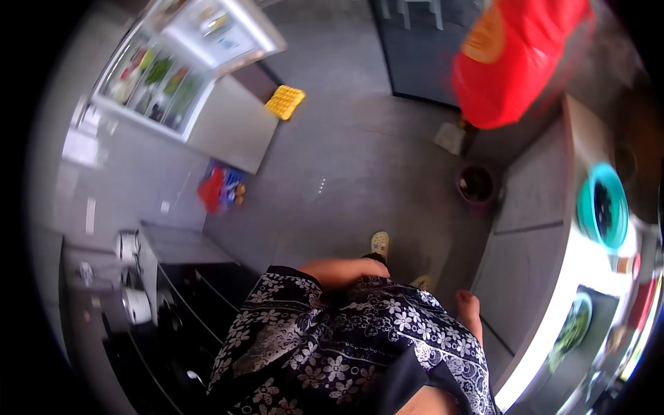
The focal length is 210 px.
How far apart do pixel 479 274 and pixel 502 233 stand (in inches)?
11.84

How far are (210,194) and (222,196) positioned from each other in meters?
0.217

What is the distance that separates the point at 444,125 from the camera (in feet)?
4.300

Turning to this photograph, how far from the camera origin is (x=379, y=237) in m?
1.223

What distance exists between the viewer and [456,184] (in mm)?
1098

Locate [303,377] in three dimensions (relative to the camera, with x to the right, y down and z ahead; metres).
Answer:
(-0.041, 0.142, 0.130)

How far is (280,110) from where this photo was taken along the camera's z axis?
1597 mm

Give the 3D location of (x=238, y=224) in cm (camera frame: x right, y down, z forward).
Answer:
(-99.0, 15.8, 164.1)

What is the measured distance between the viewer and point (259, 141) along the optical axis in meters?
1.664

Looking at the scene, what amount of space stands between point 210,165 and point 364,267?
6.161 ft

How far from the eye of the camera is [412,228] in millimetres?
1748

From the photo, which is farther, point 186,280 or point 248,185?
point 248,185

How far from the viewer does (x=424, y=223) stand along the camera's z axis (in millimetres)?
1636

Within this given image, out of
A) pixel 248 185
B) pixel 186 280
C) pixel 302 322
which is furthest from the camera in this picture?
pixel 248 185

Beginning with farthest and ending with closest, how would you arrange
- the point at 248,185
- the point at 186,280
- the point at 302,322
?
1. the point at 248,185
2. the point at 186,280
3. the point at 302,322

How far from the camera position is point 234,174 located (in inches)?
65.16

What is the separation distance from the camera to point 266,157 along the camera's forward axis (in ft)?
5.458

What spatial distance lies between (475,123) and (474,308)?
532 millimetres

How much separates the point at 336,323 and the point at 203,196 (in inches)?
78.76

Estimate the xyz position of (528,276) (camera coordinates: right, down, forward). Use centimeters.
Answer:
(58.2, 23.5, 49.9)

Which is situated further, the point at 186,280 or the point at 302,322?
the point at 186,280

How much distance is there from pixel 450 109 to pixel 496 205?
73.3cm
